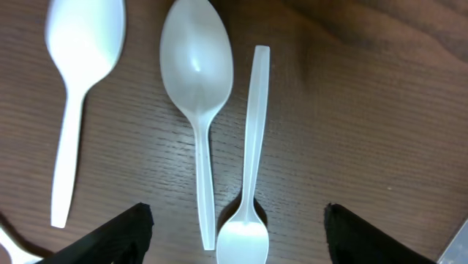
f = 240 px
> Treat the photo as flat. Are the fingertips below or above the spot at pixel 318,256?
above
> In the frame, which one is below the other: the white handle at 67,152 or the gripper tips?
the gripper tips
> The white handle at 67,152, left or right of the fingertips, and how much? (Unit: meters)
0.106 meters to the left
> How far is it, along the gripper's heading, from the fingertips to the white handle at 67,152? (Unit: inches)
2.3 inches
